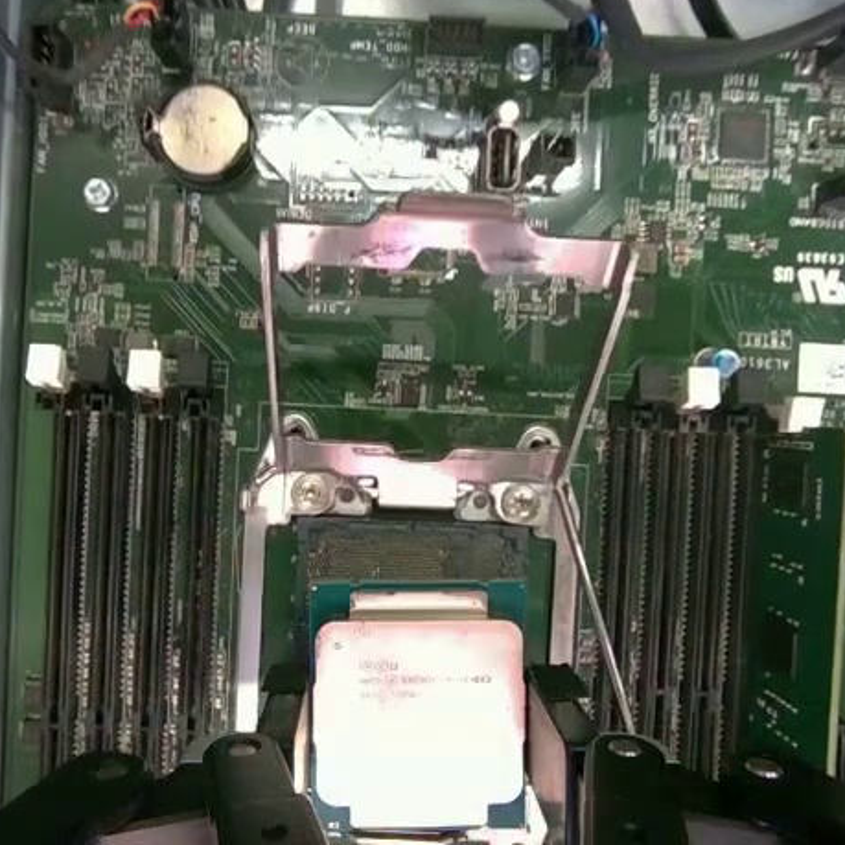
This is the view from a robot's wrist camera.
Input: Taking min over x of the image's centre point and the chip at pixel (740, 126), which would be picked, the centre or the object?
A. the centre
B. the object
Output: A.
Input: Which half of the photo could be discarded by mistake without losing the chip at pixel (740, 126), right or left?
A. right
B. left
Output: B.
